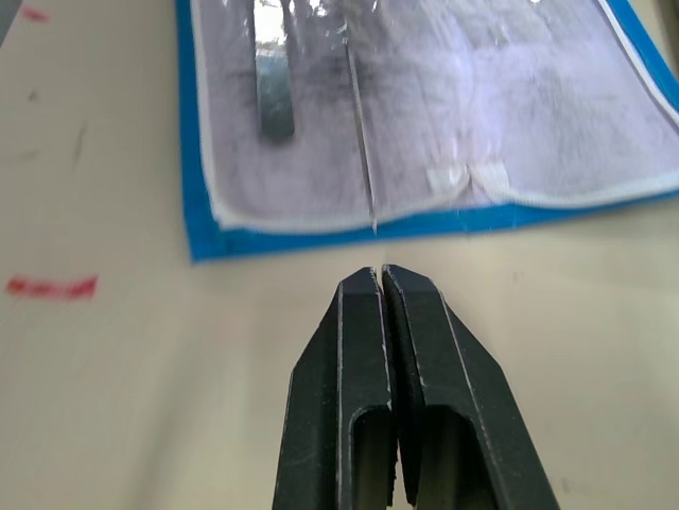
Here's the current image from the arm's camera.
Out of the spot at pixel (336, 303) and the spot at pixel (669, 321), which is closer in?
Closer: the spot at pixel (336, 303)
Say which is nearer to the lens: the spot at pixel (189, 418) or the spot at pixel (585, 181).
The spot at pixel (189, 418), I think.
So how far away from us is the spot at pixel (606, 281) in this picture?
Looks like 5.2in.
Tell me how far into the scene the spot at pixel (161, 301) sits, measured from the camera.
I'd estimate 4.1in.
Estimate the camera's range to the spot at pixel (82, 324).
About 4.0in.
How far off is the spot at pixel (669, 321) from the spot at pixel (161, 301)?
6.0in
